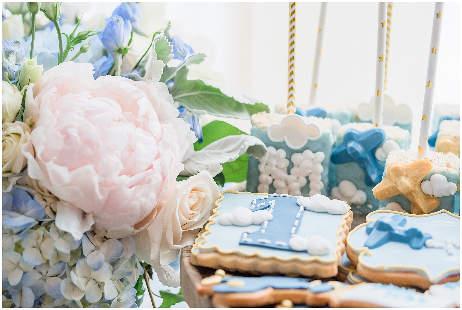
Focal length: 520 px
Depth estimate for the green leaf seen at x=213, y=98, please. (in centimeters) Answer in a sentence.

Looking through the camera, the green leaf seen at x=213, y=98 is about 37.6 cm away.

Which object, the spot at x=329, y=256 or the gold star print straw seen at x=429, y=82, has more distance to the camera? Answer in a sentence.

In terms of distance to the camera, between the spot at x=329, y=256 and the gold star print straw seen at x=429, y=82 the larger belongs to the gold star print straw seen at x=429, y=82.

Based on this photo, what's the distance between the pink peony seen at x=104, y=147 and the green leaf seen at x=213, y=98 in centimeters? Answer in a sentence.

In the real scene, the pink peony seen at x=104, y=147 and the green leaf seen at x=213, y=98 are separated by 12.5 cm, point to point.

Does the gap between the lens and the decorated sugar cookie seen at x=274, y=235 exceed 60 cm? Write 1 for yes and 0 for no.

0

please estimate depth for the pink peony seen at x=104, y=147
(in centimeters) Answer in a sentence.

From the lens, the pink peony seen at x=104, y=147 is about 27.0 cm away.

Please estimate how far the spot at x=261, y=234 lies from the decorated sugar cookie seen at x=274, y=235. (in centimeters) Answer in a sentence.

Measured in 3D, the distance from the spot at x=261, y=234 to the decorated sugar cookie seen at x=274, y=235 is 0.7 cm.

